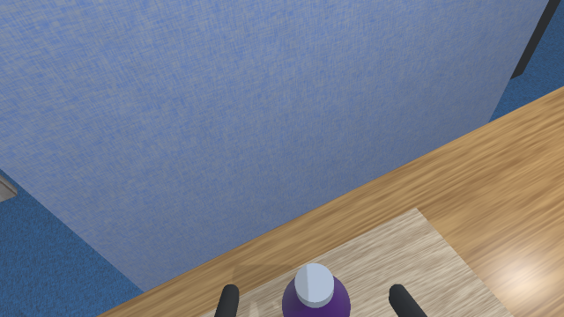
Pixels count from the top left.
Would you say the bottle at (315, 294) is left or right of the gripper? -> right
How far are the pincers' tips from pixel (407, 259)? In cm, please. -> 31.0 centimetres
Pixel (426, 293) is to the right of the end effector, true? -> yep
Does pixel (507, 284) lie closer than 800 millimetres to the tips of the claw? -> yep
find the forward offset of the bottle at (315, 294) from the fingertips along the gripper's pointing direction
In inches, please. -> 3.2 inches
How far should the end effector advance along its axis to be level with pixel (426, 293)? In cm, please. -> 22.4 centimetres
